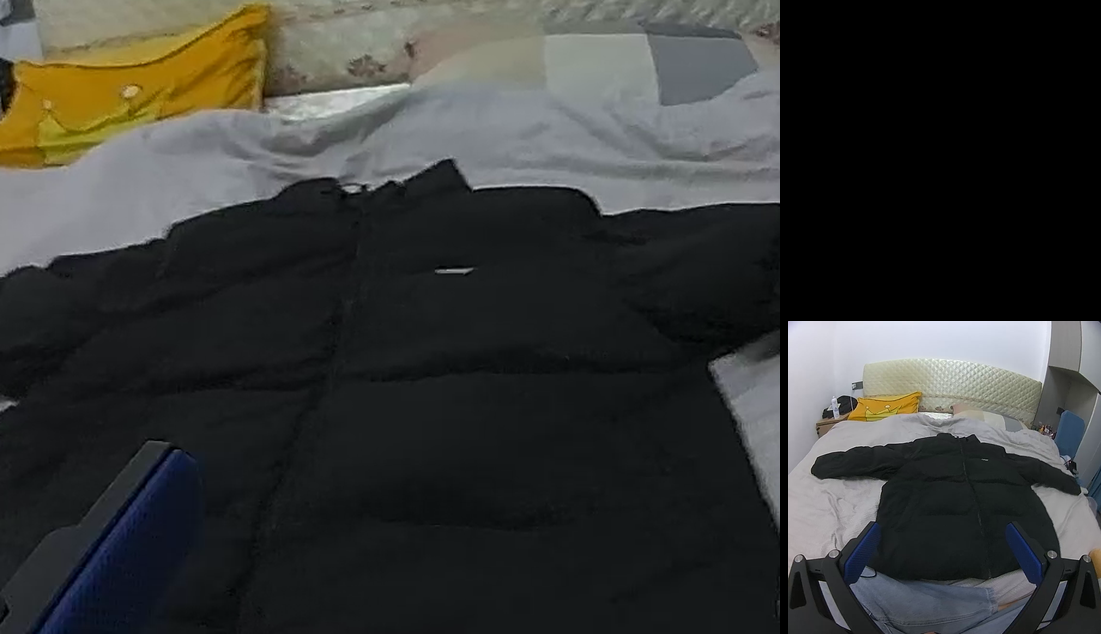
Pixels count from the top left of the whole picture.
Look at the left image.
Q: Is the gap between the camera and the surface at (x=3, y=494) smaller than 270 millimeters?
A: no
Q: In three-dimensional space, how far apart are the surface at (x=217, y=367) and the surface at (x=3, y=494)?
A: 201 millimeters
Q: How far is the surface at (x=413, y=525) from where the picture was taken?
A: 391 millimeters
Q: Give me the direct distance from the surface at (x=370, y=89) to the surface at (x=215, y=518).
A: 1098 millimeters
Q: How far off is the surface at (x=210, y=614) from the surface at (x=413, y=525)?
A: 120 millimeters
